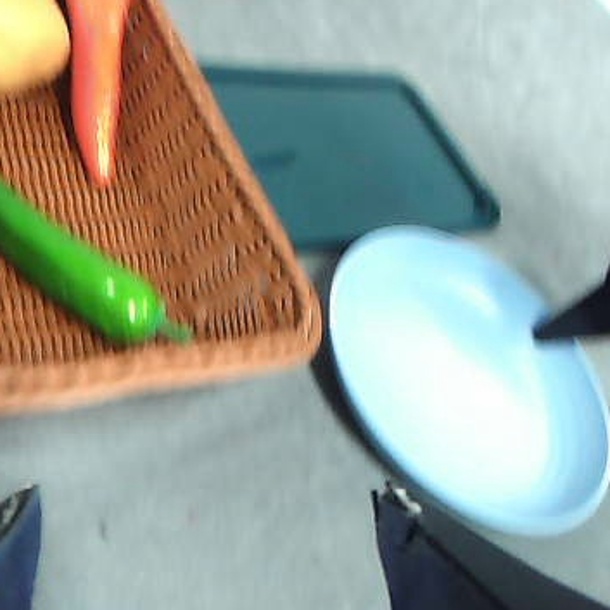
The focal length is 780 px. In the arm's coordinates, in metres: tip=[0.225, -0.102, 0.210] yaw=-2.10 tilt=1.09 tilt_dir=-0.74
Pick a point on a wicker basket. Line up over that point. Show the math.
Wicker basket: at (97, 375)
Spot straight below the gripper: below the image
Offset right in the image ~ 0.004 m
Offset up in the image ~ 0.123 m
Image right, in the arm's axes = (cos(yaw), sin(yaw)) = (cos(-2.10), sin(-2.10)) = (-0.505, -0.863)
Image up, in the arm's axes = (-sin(yaw), cos(yaw)) = (0.863, -0.505)
Move = offset right * image right + offset up * image up = 0.004 * (-0.505, -0.863) + 0.123 * (0.863, -0.505) = (0.104, -0.066) m
Target = tip + move = (0.225, -0.102) + (0.104, -0.066) = (0.329, -0.168) m
Length of the move = sqrt(0.104**2 + (-0.066)**2) = 0.123 m
Lined up before moving (within 0.02 m)? 0.123 >= 0.02, so no
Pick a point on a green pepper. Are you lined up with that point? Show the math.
Green pepper: at (54, 256)
Spot straight below the gripper: below the image
Offset right in the image ~ -0.018 m
Offset up in the image ~ 0.198 m
Image right, in the arm's axes = (cos(yaw), sin(yaw)) = (cos(-2.10), sin(-2.10)) = (-0.505, -0.863)
Image up, in the arm's axes = (-sin(yaw), cos(yaw)) = (0.863, -0.505)
Move = offset right * image right + offset up * image up = -0.018 * (-0.505, -0.863) + 0.198 * (0.863, -0.505) = (0.180, -0.084) m
Target = tip + move = (0.225, -0.102) + (0.180, -0.084) = (0.405, -0.186) m
Length of the move = sqrt(0.180**2 + (-0.084)**2) = 0.199 m
Lined up (within 0.02 m)? 0.199 >= 0.02, so no
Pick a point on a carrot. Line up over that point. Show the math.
Carrot: at (101, 38)
Spot straight below the gripper: below the image
Offset right in the image ~ -0.018 m
Offset up in the image ~ 0.339 m
Image right, in the arm's axes = (cos(yaw), sin(yaw)) = (cos(-2.10), sin(-2.10)) = (-0.505, -0.863)
Image up, in the arm's axes = (-sin(yaw), cos(yaw)) = (0.863, -0.505)
Move = offset right * image right + offset up * image up = -0.018 * (-0.505, -0.863) + 0.339 * (0.863, -0.505) = (0.302, -0.156) m
Target = tip + move = (0.225, -0.102) + (0.302, -0.156) = (0.527, -0.258) m
Length of the move = sqrt(0.302**2 + (-0.156)**2) = 0.340 m
Lined up before moving (within 0.02 m)? 0.340 >= 0.02, so no
